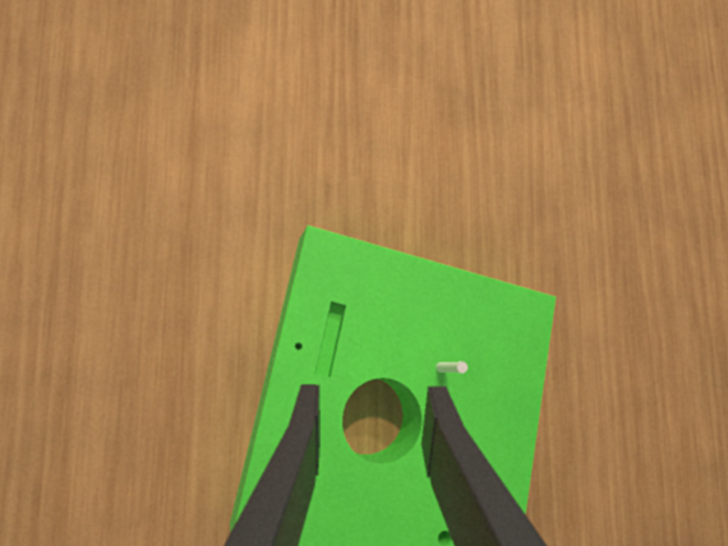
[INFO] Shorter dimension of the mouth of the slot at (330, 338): 0.9 cm
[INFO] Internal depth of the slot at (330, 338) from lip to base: 0.7 cm
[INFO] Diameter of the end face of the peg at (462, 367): 0.6 cm
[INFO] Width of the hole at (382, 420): 4.5 cm
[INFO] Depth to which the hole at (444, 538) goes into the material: 0.9 cm
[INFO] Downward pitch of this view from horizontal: 71°
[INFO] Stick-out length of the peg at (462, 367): 2.6 cm
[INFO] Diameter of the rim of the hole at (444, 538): 0.8 cm
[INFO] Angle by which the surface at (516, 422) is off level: 0°
